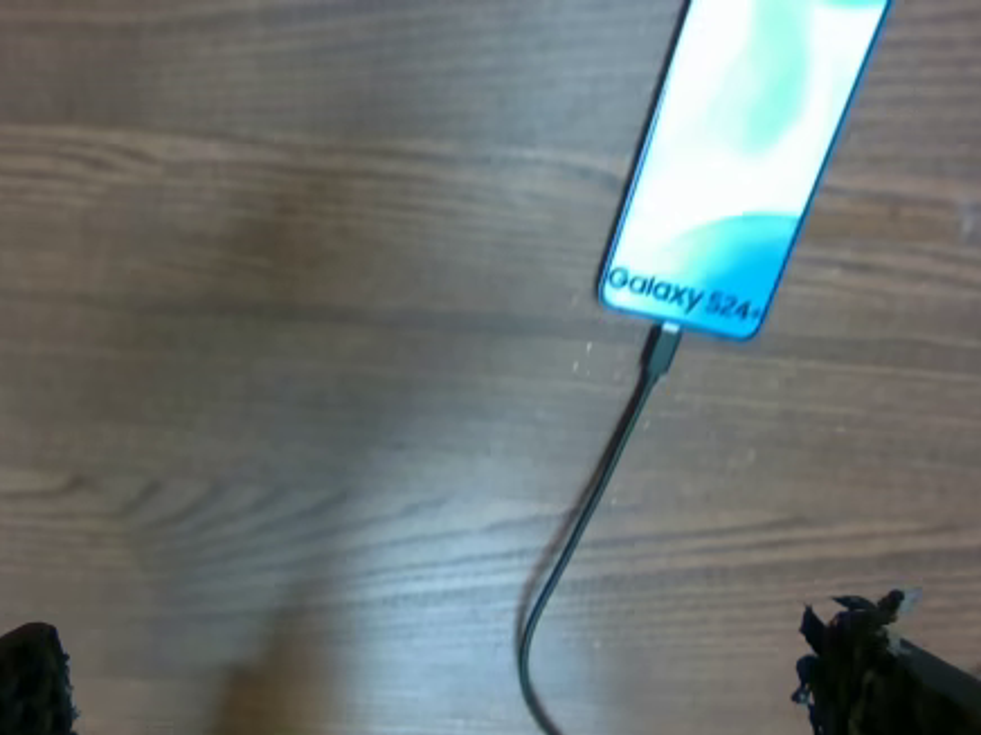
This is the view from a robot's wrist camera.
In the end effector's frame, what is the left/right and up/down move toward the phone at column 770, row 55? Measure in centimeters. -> Right 14.0 cm; up 7.1 cm.
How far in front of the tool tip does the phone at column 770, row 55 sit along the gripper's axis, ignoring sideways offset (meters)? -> Approximately 0.251 m.
